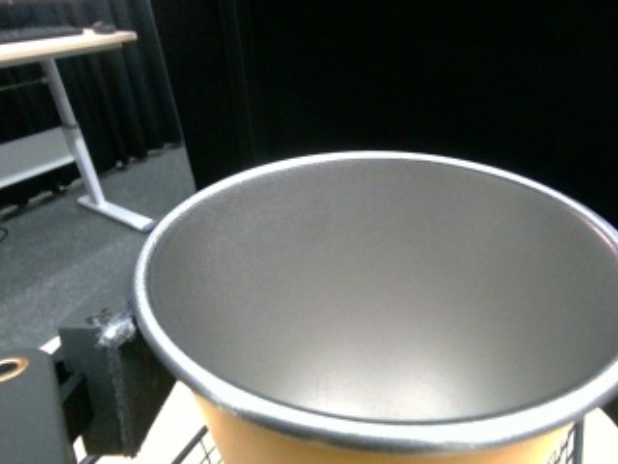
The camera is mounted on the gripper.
- How far does the surface at (x=273, y=231) lie from the point of view of this shot (m)? Roughly is fine. Number only.
= 0.1
- Does the slanted leg at (x=80, y=145) appear closer to the camera than the surface at (x=68, y=89) in this picture? Return a boolean.
= True
- Tell me whether the surface at (x=112, y=161) is closer to the camera than the surface at (x=28, y=43). Return a boolean.
= False
- What is the depth value of the surface at (x=120, y=167) (m)? Roughly is fine. Number only.
= 2.5
- Checking: how far is the slanted leg at (x=80, y=145) from the surface at (x=68, y=89) (m)? Roughly is fine. Number only.
= 0.5
